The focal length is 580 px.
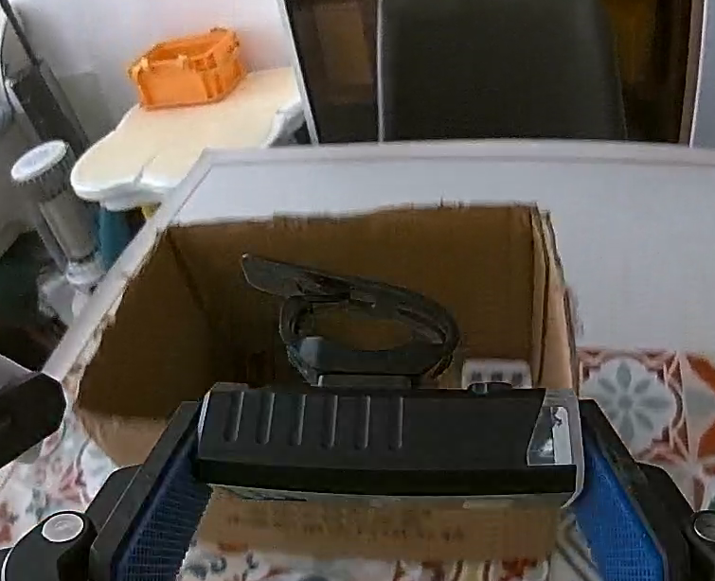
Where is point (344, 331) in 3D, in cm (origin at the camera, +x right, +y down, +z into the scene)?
(-0.9, 2.8, 39.5)

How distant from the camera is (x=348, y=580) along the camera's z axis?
1.078 feet

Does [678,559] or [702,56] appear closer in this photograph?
[678,559]

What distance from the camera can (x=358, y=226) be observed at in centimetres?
33.7

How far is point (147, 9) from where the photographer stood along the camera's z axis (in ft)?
5.236

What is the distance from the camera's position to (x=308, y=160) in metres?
0.697

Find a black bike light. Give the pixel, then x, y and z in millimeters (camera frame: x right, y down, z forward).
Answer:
(389, 437), at (6, 27, 105)

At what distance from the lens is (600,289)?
18.06 inches

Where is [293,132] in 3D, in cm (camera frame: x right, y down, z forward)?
(-16.8, -40.5, 145.7)

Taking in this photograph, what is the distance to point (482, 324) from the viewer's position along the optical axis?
376 mm

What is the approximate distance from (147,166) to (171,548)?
1.366 metres

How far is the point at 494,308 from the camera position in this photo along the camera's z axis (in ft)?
1.196

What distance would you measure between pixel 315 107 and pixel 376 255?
107.6 centimetres

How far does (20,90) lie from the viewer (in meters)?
1.588

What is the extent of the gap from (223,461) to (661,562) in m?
0.077

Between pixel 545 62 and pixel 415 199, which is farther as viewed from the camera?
pixel 545 62

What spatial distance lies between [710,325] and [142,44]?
181.8cm

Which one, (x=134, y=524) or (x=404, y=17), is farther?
(x=404, y=17)
